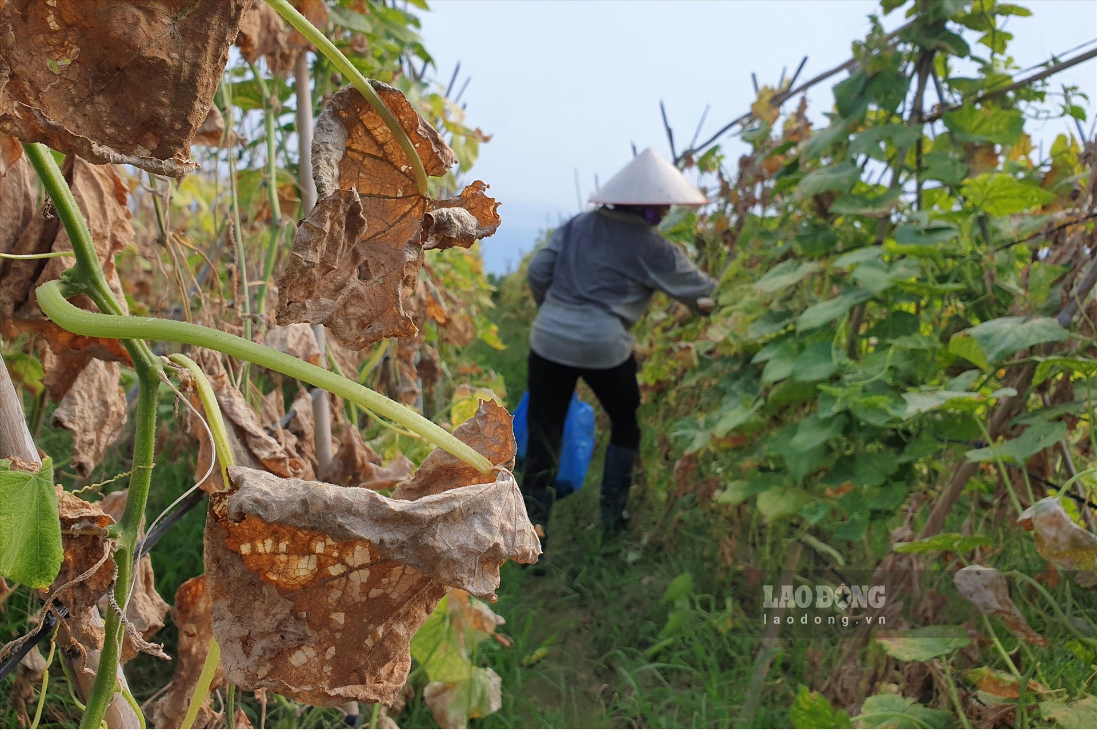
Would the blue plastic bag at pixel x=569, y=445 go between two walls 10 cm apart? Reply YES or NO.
NO

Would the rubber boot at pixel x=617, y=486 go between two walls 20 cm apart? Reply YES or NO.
YES

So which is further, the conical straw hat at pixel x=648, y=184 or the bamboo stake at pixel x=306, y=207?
The conical straw hat sits farther back.

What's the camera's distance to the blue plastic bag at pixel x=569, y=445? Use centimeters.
It's 372.6 cm away.

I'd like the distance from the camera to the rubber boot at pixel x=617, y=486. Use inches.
It's roughly 142.2 in from the lens.

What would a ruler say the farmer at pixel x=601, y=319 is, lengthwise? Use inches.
That's around 56.0 in.

